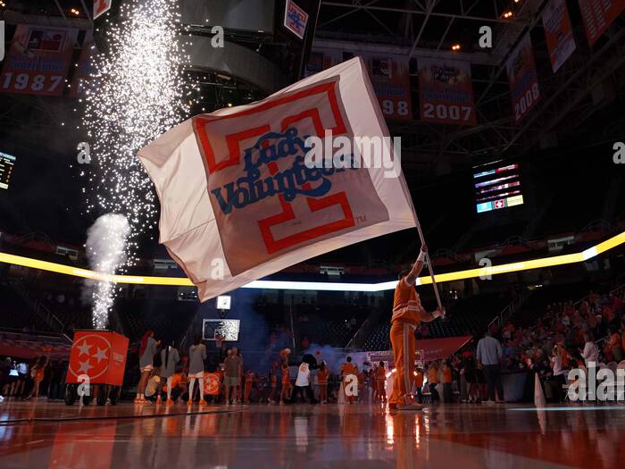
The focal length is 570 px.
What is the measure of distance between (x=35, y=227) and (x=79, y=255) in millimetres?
2631

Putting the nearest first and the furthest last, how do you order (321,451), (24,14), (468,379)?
(321,451), (468,379), (24,14)

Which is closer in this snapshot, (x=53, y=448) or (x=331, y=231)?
(x=53, y=448)

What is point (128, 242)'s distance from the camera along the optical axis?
30.1 m

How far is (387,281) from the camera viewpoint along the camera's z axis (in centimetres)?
2924

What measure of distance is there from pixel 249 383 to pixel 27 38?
13223mm

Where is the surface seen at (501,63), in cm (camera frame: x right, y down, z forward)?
(738, -666, 2141)

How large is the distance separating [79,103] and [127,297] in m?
10.2

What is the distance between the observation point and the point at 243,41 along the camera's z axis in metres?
10.2

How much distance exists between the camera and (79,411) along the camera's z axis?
7868 millimetres

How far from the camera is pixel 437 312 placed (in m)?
6.23

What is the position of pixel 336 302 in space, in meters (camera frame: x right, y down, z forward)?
(1.34, 3.58, 30.93)

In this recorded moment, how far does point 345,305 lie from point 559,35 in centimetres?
1915

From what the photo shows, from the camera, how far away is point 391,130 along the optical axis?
26704mm

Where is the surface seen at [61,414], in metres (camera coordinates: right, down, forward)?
(-2.70, 1.93, 6.56)

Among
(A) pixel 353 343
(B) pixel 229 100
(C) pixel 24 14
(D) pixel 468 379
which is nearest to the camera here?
(B) pixel 229 100

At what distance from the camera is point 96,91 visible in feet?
67.9

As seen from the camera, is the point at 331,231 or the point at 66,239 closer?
the point at 331,231

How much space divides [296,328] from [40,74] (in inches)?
690

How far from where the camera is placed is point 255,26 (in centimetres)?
991

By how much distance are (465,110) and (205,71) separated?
10315mm

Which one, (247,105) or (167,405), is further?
(167,405)

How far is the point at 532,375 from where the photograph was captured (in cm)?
1427
